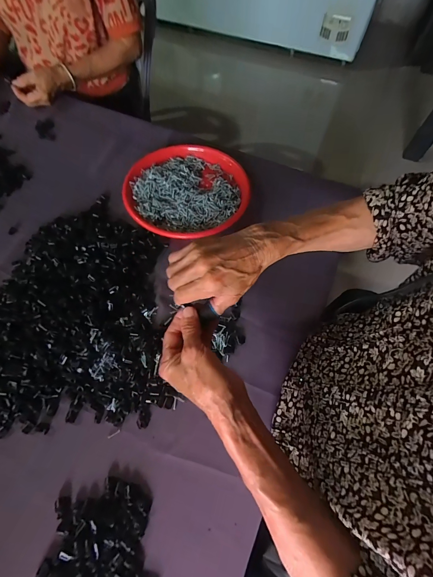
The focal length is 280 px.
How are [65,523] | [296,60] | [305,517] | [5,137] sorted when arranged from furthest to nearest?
[296,60] > [5,137] > [65,523] > [305,517]

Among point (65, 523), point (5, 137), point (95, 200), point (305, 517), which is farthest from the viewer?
point (5, 137)

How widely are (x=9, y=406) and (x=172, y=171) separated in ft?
1.554

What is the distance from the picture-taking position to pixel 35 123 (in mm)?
637

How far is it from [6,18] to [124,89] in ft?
0.933

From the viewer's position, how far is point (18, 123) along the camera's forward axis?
64.3 centimetres

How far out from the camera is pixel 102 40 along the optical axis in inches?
26.50

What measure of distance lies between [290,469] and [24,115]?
0.877 metres

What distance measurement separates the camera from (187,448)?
14.14 inches

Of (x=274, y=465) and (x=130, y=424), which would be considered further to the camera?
(x=130, y=424)

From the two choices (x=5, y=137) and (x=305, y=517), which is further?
(x=5, y=137)

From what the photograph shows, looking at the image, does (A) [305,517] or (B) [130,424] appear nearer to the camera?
(A) [305,517]

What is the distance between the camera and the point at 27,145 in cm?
60.6

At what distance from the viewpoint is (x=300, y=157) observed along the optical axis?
1406 millimetres

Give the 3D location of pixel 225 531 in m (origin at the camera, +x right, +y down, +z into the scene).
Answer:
(0.011, 0.282, 0.323)

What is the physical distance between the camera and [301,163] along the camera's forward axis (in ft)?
4.689

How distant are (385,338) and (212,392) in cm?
19.1

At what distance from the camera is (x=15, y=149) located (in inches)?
23.60

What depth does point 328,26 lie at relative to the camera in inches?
57.01

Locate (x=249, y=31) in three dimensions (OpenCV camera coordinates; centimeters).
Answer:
(24.0, -185.5, 200.7)

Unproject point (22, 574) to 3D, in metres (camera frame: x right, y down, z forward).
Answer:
(-0.207, 0.305, 0.297)

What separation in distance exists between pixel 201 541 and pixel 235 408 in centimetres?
18.9

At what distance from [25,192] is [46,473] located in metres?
0.496
